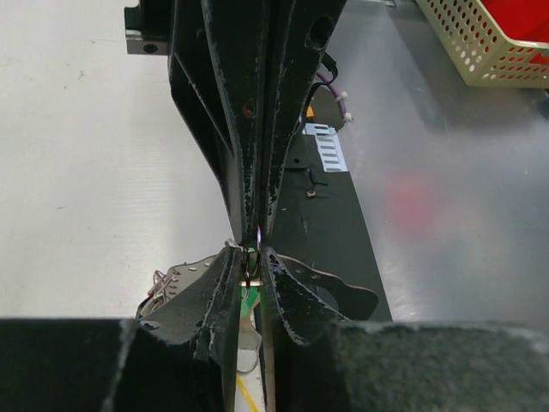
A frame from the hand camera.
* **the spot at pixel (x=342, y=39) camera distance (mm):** 545
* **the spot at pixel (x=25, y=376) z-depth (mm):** 30
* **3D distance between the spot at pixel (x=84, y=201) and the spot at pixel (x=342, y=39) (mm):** 419
